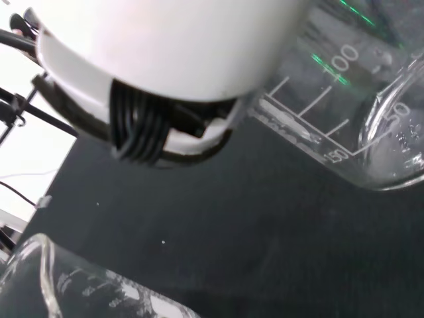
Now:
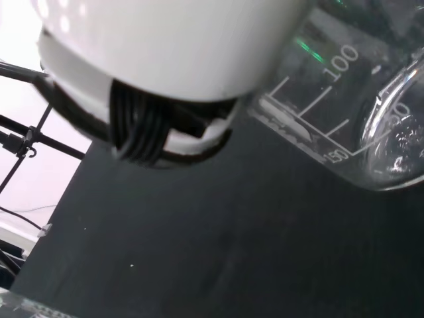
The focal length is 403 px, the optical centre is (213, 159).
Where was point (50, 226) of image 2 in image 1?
[50, 199]
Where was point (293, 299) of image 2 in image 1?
[340, 279]
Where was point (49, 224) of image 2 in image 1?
[48, 196]
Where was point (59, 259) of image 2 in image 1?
[68, 231]
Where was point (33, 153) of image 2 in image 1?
[22, 122]
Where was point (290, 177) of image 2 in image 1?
[329, 177]
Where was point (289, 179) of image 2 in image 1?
[328, 178]
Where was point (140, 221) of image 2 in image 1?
[166, 202]
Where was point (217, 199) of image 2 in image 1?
[253, 189]
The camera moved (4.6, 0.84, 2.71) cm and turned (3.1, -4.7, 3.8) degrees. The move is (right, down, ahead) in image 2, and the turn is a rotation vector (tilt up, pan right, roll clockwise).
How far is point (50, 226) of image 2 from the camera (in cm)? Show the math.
In image 1: (50, 199)
Lens distortion: small
Without the rotation = (50, 199) rotated by (-3.1, 4.7, -3.8) degrees = (90, 229)
Shift in x = 90 - 50 = 40 px
Pixels from centre = 90 - 213 = -123 px
Depth = (focal length × move right - pixels from centre × move ahead) / shift = (403 × 4.6 - (-123) × 2.71) / 40 = (1853.8 - (-333.33)) / 40 = 2187.13 / 40 = 54.7 cm
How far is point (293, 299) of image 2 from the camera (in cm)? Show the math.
In image 1: (340, 279)
Lens distortion: small
Without the rotation = (340, 279) rotated by (-3.1, 4.7, -3.8) degrees = (389, 297)
Shift in x = 389 - 293 = 96 px
Pixels from centre = 389 - 213 = 176 px
Depth = (focal length × move right - pixels from centre × move ahead) / shift = (403 × 4.6 - 176 × 2.71) / 96 = (1853.8 - 476.96) / 96 = 1376.84 / 96 = 14.3 cm
